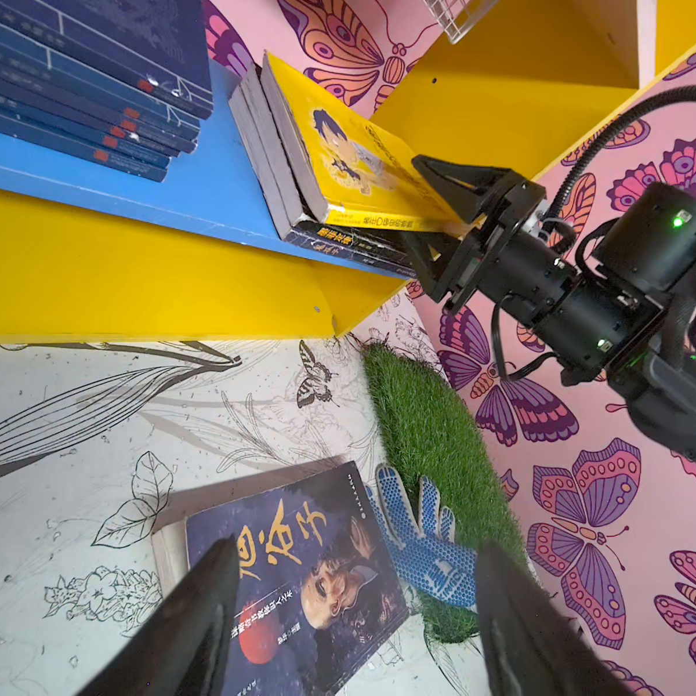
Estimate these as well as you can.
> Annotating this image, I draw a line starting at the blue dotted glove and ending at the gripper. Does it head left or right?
Left.
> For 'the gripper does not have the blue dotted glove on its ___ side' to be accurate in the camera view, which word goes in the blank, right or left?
Left.
